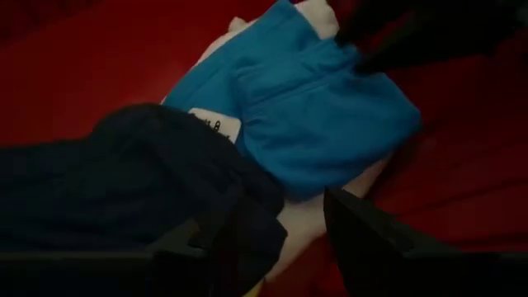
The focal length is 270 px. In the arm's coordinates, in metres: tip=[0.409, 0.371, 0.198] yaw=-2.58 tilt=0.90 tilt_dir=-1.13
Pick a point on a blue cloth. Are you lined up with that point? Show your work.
Blue cloth: at (322, 124)
Spot straight below the gripper: (263, 244)
Error right in the picture ≈ 0.048 m
Error up in the picture ≈ 0.095 m
Picture right, in the arm's axes = (cos(yaw), sin(yaw)) = (cos(-2.58), sin(-2.58)) = (-0.846, -0.533)
Picture up, in the arm's axes = (-sin(yaw), cos(yaw)) = (0.533, -0.846)
Move = error right × picture right + error up × picture up = 0.048 × (-0.846, -0.533) + 0.095 × (0.533, -0.846) = (0.010, -0.106) m
Target = tip + move = (0.409, 0.371) + (0.010, -0.106) = (0.419, 0.265) m
Distance to move = √(0.010² + (-0.106)²) = 0.106 m
Lined up (within 0.02 m)? 0.106 ≥ 0.02, so no
